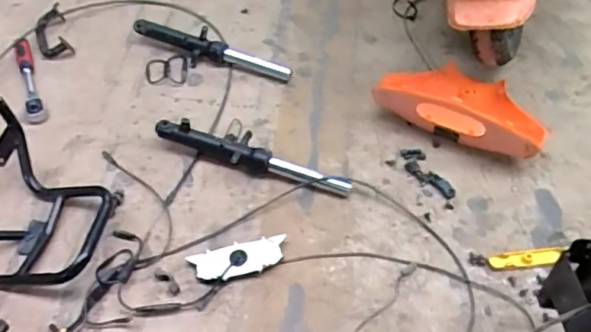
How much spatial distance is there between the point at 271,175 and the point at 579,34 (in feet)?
2.348

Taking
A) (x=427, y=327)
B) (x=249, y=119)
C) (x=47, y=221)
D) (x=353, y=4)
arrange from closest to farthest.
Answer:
(x=427, y=327)
(x=47, y=221)
(x=249, y=119)
(x=353, y=4)

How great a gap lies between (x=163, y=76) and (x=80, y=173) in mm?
251

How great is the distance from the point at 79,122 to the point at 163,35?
0.241 m

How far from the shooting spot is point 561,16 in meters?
1.148

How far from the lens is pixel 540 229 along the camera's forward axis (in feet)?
2.797

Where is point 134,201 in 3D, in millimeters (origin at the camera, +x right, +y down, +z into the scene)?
(-265, 58, 877)

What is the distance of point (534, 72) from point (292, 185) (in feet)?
1.819

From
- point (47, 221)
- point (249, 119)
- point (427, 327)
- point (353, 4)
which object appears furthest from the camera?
point (353, 4)

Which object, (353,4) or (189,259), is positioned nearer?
(189,259)

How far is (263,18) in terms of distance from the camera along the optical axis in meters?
1.129

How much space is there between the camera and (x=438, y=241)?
852 millimetres

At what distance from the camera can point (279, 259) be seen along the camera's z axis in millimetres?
815

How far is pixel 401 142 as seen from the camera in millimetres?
962

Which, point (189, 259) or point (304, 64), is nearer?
point (189, 259)

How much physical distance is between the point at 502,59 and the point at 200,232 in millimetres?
612

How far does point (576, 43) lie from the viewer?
1.093 m

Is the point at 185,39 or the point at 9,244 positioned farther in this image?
the point at 185,39

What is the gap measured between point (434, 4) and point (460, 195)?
1.579 feet

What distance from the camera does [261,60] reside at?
1.041m

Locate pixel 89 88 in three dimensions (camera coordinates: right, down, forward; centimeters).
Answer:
(-39.5, -14.9, 102.3)

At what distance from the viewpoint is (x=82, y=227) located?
859 mm

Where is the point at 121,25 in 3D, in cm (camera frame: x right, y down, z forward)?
(-35.7, -28.9, 109.5)
